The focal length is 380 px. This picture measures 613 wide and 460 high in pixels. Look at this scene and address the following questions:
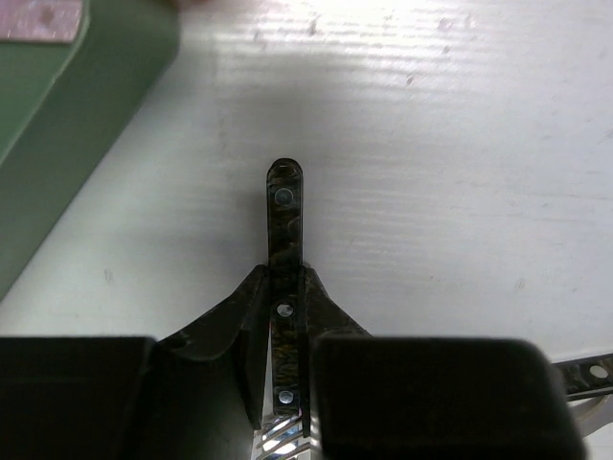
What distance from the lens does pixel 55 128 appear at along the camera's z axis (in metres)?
0.086

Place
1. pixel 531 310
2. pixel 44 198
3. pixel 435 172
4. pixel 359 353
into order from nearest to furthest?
pixel 359 353 → pixel 44 198 → pixel 435 172 → pixel 531 310

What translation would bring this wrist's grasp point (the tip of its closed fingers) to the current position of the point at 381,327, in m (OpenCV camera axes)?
(0.040, 0.023, 0.010)

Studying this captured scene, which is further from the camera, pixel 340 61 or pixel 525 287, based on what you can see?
pixel 525 287

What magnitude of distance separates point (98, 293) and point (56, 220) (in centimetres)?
3.4

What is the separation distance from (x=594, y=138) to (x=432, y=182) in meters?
0.056

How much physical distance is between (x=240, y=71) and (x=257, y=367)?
3.59 inches

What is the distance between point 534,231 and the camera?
0.466 ft

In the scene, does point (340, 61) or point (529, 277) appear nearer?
point (340, 61)

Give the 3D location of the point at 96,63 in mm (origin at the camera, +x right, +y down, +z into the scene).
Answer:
(-44, -36, 80)

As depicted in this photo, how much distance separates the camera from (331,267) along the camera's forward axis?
0.149 meters

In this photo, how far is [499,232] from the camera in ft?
0.467

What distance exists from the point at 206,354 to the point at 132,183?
3.61 inches

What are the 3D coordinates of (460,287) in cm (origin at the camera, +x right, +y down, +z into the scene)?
(6.5, 2.2, 15.2)

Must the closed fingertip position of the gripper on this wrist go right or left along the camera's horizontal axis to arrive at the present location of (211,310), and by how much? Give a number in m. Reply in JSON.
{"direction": "left", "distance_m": 0.018}

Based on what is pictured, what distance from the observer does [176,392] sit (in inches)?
1.85

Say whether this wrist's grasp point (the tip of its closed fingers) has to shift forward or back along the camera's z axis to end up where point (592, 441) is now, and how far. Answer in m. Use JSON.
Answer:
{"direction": "forward", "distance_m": 0.036}

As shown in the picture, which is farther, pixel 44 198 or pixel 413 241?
pixel 413 241

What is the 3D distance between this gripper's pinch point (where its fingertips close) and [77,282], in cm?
8.5

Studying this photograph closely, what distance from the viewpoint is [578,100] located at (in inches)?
4.88

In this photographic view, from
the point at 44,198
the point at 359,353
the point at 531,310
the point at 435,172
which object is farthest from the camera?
the point at 531,310

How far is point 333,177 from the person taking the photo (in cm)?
13.5

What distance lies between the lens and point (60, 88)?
7.5cm

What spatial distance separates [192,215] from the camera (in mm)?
141

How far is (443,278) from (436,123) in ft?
0.200

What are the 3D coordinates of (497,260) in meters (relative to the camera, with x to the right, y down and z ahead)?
(0.078, 0.010, 0.147)

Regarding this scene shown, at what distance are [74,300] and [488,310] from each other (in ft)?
0.566
